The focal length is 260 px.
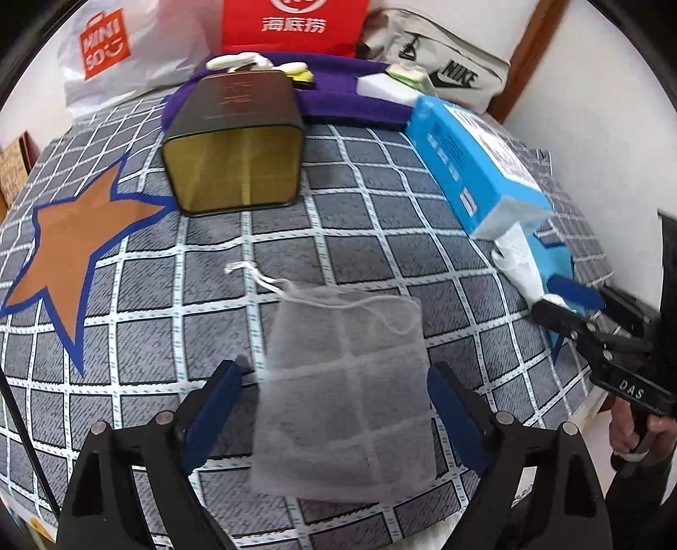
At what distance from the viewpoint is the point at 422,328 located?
14.3 cm

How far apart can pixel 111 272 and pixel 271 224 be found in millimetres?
110

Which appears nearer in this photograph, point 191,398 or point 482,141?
point 191,398

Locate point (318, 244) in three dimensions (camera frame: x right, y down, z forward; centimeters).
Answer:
(-1.0, -2.9, 15.3)

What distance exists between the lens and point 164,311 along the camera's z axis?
115 mm

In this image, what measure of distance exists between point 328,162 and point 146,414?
214 millimetres

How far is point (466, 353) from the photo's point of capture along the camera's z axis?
14.2cm

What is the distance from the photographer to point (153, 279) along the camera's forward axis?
121 mm

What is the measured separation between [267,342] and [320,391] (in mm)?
35

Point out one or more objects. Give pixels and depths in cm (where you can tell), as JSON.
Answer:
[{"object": "pack", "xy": [466, 161], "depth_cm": 16.9}, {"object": "white shopping bag", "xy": [127, 51]}, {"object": "purple cloth", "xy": [339, 93], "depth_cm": 19.7}, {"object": "translucent white mesh drawstring pouch", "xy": [347, 381]}, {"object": "checked bedspread", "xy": [381, 237], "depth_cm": 16.7}, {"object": "dark open-ended tin", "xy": [233, 140], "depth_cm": 10.9}]

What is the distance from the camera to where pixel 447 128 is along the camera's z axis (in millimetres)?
179

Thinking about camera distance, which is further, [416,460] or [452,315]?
[452,315]

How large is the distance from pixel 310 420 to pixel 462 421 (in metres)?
0.07

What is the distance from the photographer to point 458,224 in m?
0.20

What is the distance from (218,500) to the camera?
0.262 feet

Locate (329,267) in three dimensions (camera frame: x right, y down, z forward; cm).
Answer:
(-0.3, -1.5, 14.8)

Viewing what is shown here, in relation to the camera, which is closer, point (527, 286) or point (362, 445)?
point (362, 445)

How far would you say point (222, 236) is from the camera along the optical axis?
0.469 feet
